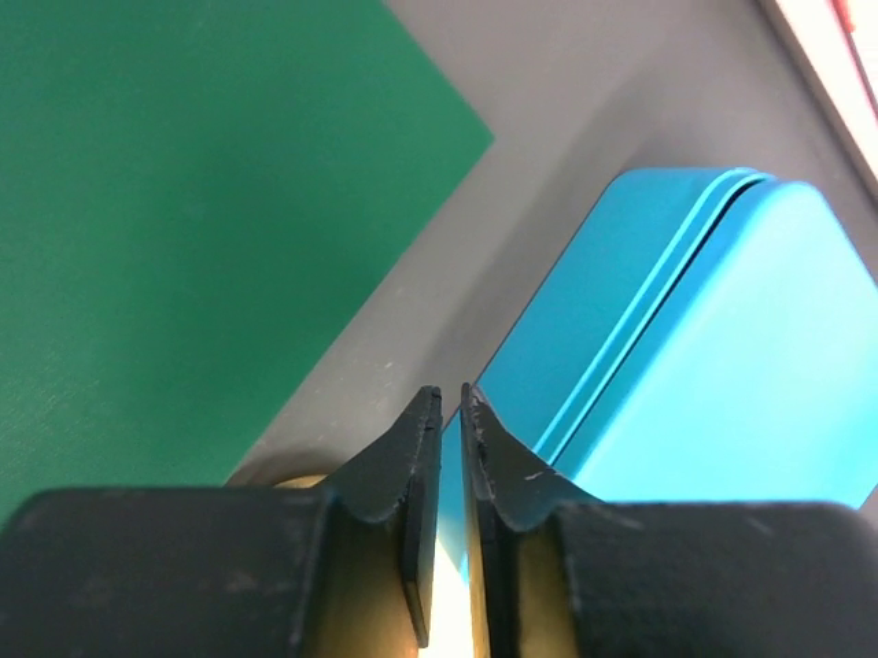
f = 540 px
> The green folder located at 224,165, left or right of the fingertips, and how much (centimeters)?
7 centimeters to the left
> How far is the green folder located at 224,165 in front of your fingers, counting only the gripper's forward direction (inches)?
2 inches
